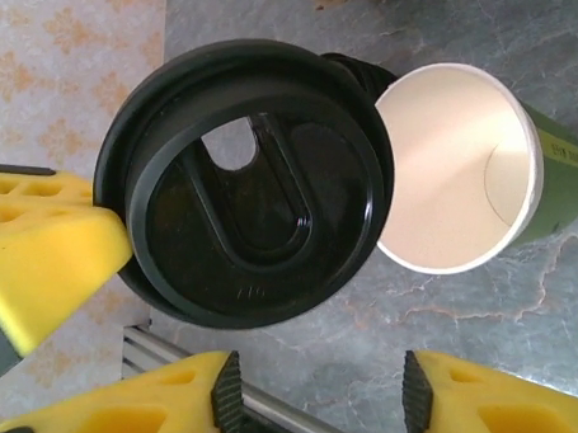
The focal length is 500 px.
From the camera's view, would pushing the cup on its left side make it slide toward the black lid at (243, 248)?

no

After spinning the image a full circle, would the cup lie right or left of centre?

right

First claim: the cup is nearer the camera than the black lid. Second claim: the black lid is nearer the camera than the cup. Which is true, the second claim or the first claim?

the second claim

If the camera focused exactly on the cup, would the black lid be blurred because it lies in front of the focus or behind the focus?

in front of the focus

